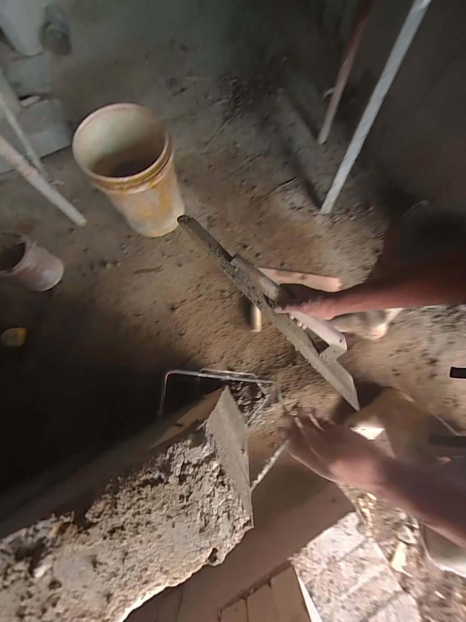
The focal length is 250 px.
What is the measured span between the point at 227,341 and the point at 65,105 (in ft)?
4.780

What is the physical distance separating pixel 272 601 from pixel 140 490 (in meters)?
0.621

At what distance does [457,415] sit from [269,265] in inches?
35.15

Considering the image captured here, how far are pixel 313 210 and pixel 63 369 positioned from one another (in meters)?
1.238

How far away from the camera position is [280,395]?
35.91 inches

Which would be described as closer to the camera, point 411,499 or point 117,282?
point 411,499

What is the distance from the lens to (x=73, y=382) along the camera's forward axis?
922 mm

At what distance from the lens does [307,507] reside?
86.6 centimetres

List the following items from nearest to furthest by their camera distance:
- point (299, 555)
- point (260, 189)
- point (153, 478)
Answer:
point (153, 478), point (299, 555), point (260, 189)

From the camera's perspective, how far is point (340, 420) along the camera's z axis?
889 millimetres

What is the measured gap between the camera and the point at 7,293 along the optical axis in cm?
103.2

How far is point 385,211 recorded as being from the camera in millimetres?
1084

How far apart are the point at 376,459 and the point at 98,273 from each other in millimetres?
1135

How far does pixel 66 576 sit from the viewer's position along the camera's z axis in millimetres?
267

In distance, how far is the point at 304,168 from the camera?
114.7 centimetres

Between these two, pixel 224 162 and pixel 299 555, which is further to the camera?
pixel 224 162

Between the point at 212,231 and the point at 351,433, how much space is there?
37.13 inches

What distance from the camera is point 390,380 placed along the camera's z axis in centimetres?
93.0

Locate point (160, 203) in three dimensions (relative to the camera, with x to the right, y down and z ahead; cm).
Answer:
(-26.9, -40.2, 91.8)

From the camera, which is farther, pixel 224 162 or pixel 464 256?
pixel 224 162

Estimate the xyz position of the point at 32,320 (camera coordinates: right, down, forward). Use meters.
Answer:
(-0.849, 0.039, 1.040)

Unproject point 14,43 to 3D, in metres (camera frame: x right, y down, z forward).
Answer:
(-1.221, -1.489, 1.372)

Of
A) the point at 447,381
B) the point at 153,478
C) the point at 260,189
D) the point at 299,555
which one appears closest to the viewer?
the point at 153,478
